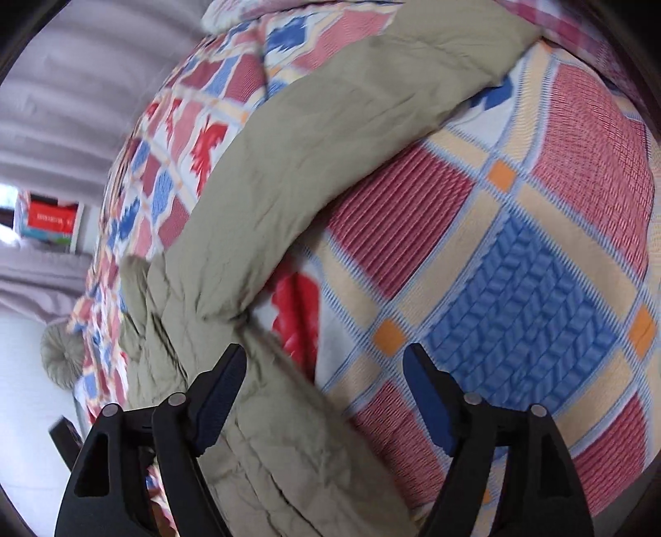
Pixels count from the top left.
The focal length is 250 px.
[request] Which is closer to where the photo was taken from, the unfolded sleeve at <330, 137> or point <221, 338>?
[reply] the unfolded sleeve at <330, 137>
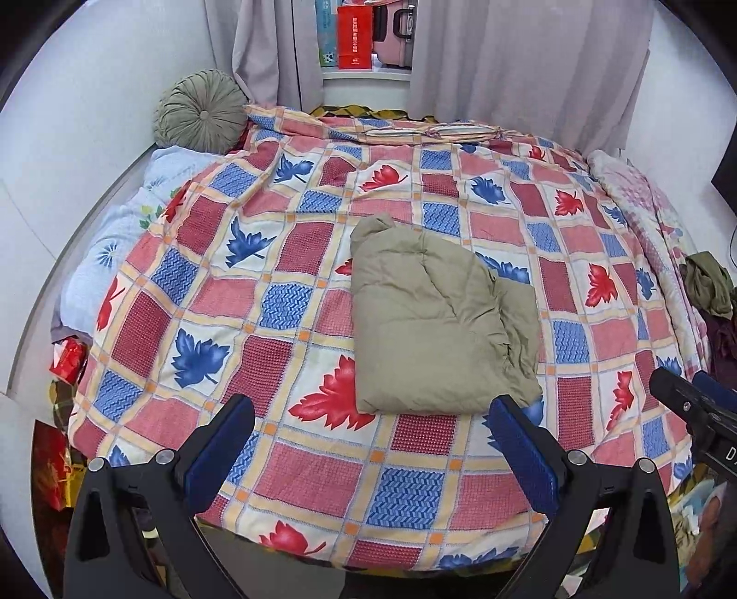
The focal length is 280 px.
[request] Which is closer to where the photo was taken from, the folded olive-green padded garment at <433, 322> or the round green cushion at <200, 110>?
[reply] the folded olive-green padded garment
